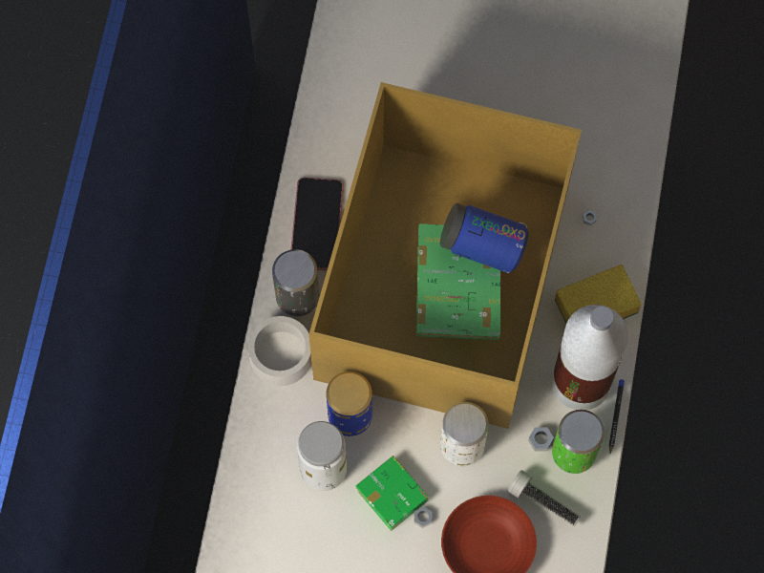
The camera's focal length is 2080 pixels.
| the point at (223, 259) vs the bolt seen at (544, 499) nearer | the bolt seen at (544, 499) |
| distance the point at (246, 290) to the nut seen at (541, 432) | 1.05 metres |
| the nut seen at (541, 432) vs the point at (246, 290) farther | the point at (246, 290) |
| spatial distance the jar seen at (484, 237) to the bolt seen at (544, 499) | 0.39 metres |
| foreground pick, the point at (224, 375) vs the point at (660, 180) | the point at (660, 180) |
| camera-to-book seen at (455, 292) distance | 3.05 metres |
